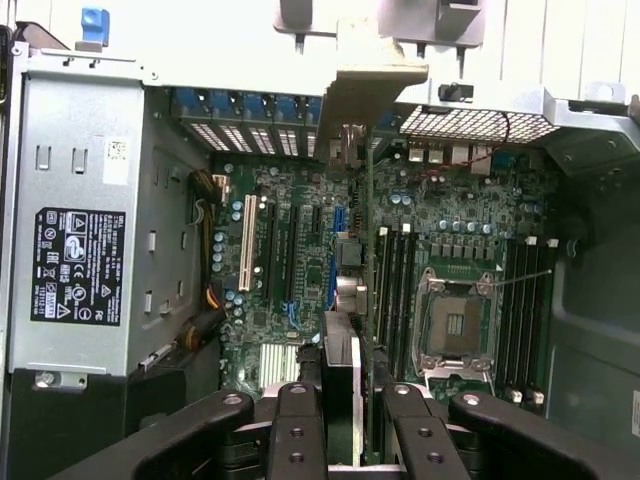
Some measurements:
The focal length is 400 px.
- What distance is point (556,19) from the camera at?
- 38.9 centimeters.
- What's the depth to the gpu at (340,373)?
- 12.0 centimeters.
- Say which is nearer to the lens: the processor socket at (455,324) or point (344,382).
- Point (344,382).
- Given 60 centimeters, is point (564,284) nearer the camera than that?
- Yes.
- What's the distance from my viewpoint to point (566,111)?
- 23.4 centimeters.
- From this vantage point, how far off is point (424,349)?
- 36.6 centimeters.
